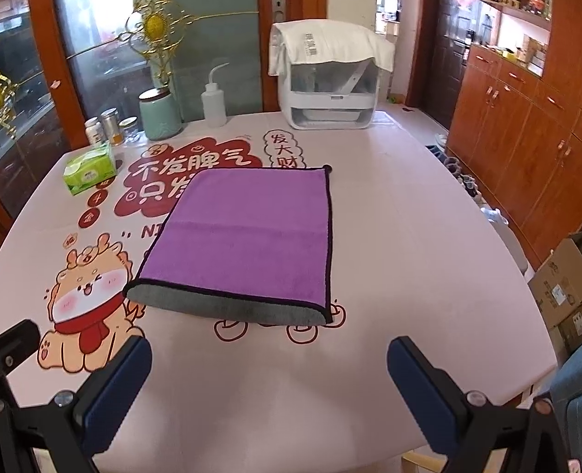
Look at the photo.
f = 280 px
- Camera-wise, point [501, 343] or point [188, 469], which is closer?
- Point [188, 469].
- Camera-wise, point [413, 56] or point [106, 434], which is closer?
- Point [106, 434].
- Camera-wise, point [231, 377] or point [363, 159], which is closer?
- Point [231, 377].
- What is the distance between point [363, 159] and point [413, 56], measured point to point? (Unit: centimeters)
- 309.3 cm.
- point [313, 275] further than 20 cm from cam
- Yes.
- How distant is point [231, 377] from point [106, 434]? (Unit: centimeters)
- 26.7 cm.
